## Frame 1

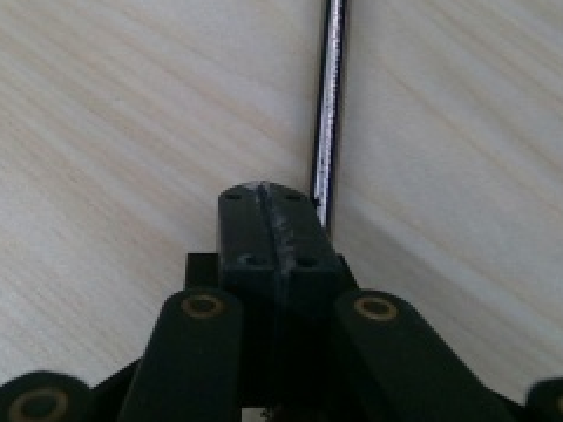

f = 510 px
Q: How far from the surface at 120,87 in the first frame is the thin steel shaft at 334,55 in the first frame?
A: 2.1in
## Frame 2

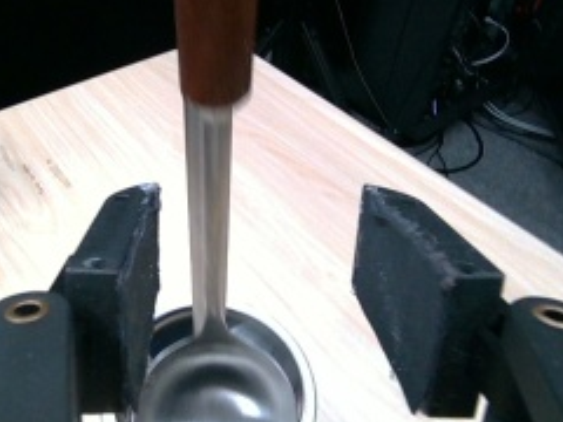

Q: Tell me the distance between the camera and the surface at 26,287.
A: Approximately 15.6in.
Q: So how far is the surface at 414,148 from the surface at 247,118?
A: That's roughly 48.3in.
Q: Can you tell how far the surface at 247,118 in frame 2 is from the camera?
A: The camera is 22.8in from the surface at 247,118 in frame 2.
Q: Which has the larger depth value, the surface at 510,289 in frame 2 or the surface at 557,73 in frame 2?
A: Probably the surface at 557,73 in frame 2.
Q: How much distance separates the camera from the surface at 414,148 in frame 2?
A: 67.4in or so.
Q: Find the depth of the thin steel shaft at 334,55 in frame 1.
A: The camera is 4.8in from the thin steel shaft at 334,55 in frame 1.
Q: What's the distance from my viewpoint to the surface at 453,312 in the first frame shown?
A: It's 4.8in away.
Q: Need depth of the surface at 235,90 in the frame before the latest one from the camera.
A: I'd estimate 4.8in.
